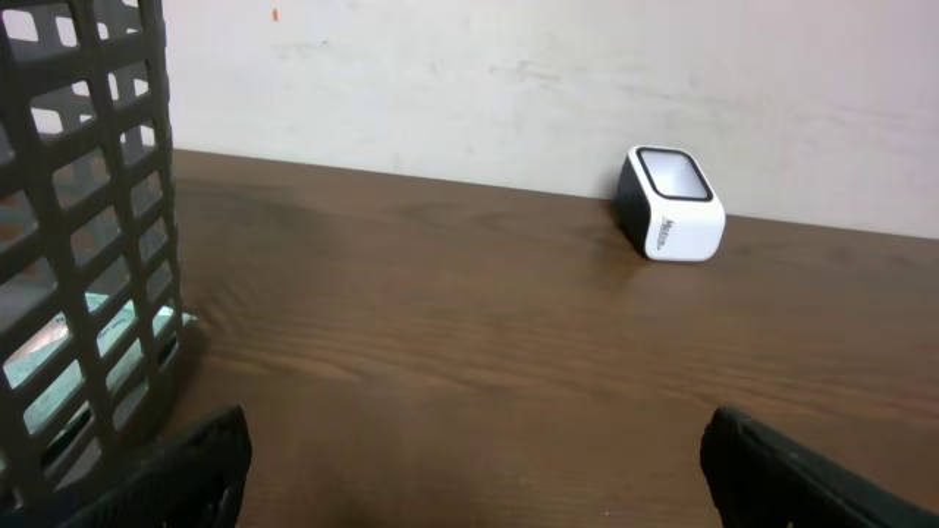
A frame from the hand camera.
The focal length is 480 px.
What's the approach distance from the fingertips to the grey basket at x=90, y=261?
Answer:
8.3 centimeters
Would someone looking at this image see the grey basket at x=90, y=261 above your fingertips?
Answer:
yes
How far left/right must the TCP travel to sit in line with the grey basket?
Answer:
left 13.8 centimeters
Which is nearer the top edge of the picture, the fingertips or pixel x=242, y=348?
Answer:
pixel x=242, y=348
